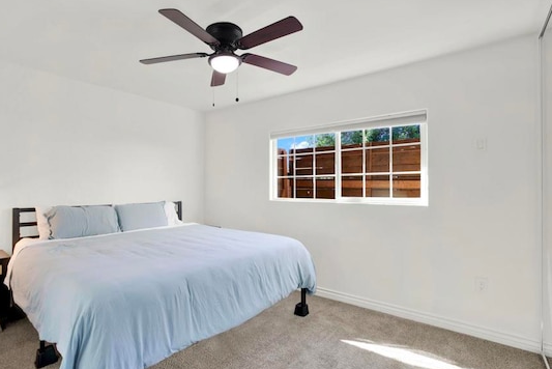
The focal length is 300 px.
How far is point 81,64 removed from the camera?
2.88 m

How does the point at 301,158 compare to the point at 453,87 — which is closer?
the point at 453,87

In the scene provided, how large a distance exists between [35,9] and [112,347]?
2.23 meters

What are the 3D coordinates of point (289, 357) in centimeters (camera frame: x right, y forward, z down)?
(9, 222, 127)

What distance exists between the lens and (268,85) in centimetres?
355

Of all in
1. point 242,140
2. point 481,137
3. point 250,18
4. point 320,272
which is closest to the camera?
point 250,18

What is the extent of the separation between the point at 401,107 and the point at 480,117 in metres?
0.66

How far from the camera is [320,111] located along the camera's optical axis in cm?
363

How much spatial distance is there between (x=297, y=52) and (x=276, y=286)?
2.01 meters

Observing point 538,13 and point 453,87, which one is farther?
point 453,87

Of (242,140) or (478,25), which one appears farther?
(242,140)

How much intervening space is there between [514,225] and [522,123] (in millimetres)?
806

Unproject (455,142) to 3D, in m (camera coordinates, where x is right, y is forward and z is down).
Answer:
(1.58, 2.81, -0.37)

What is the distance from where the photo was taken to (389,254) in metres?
3.12

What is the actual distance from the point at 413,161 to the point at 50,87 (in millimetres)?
3903

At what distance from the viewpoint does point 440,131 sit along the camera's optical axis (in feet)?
9.44

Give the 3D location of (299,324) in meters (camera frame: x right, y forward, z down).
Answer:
(0.21, 2.76, 1.28)

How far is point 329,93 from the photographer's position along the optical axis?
11.6ft

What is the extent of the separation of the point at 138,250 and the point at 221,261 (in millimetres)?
745

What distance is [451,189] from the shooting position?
2817 millimetres

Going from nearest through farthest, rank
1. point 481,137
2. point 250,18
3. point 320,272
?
point 250,18 → point 481,137 → point 320,272

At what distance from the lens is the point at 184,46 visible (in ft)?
8.14

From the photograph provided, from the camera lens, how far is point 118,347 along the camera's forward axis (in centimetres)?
139
